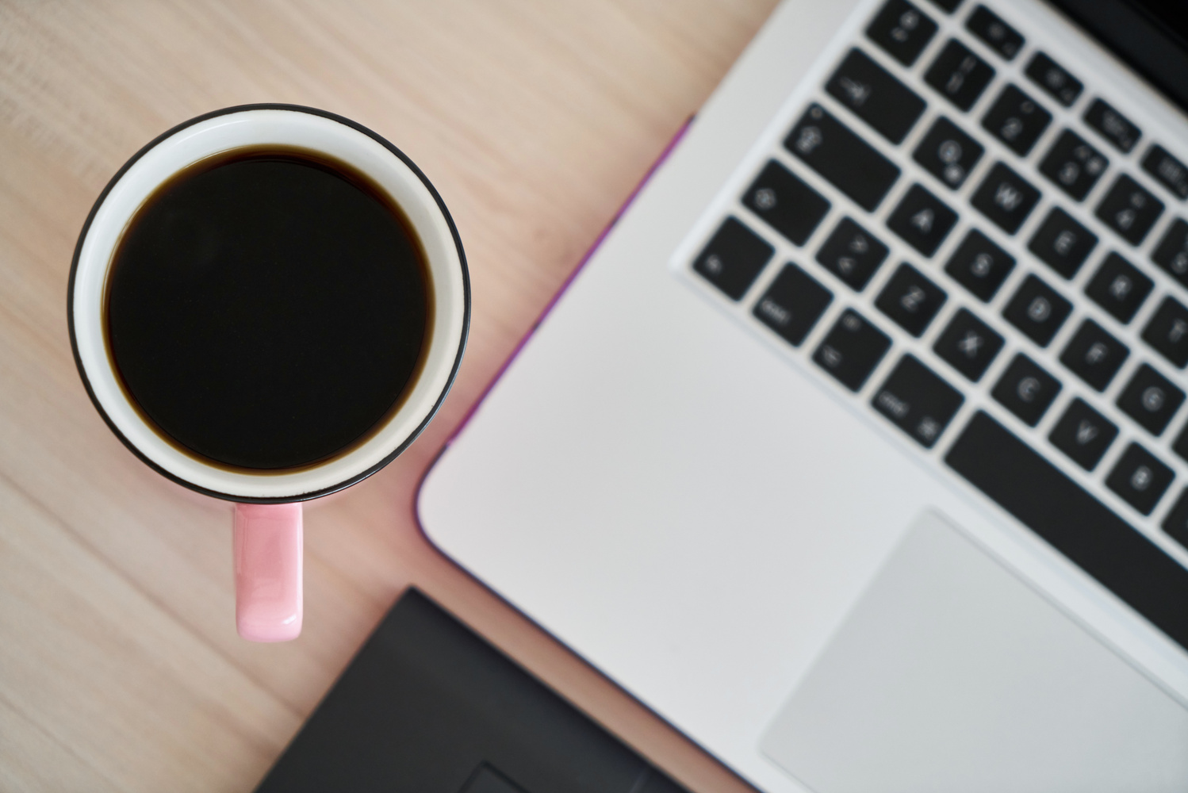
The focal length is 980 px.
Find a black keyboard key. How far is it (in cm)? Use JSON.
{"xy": [841, 157], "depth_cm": 26.8}
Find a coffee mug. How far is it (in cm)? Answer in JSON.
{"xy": [266, 323], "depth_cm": 22.5}
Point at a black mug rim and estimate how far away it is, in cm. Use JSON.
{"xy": [338, 484], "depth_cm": 19.2}
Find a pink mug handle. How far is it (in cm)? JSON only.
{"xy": [267, 571], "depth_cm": 20.8}
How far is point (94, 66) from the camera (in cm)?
27.1
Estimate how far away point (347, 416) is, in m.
0.22
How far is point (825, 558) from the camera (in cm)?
27.7
